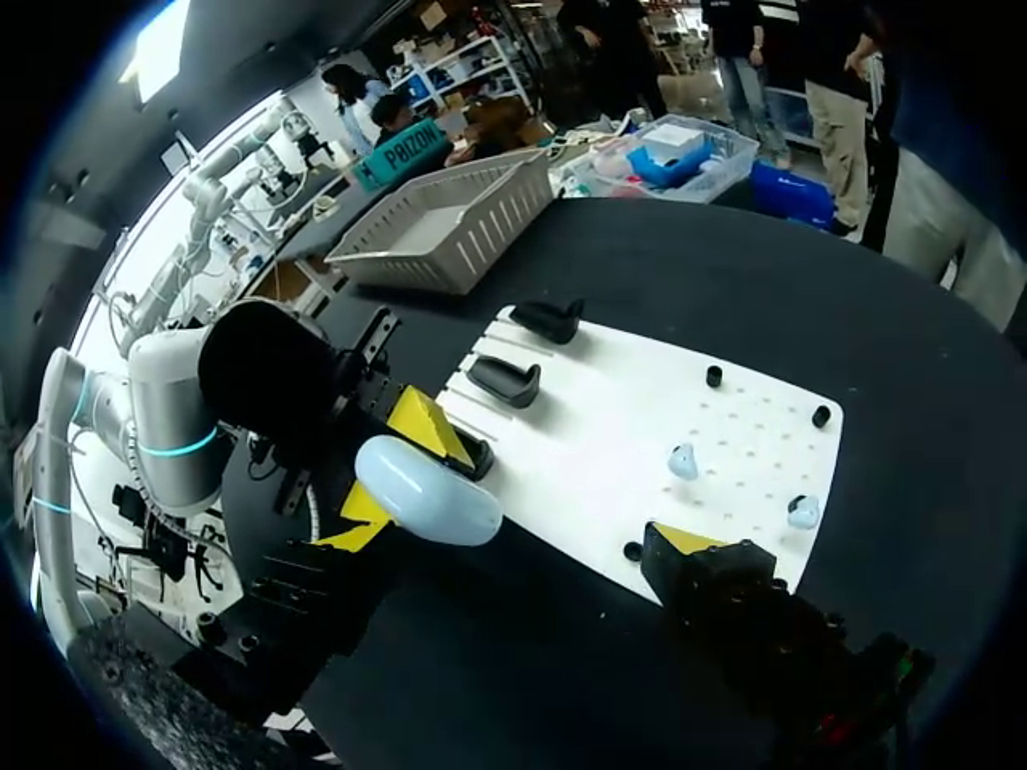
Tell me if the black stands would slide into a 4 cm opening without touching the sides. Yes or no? yes
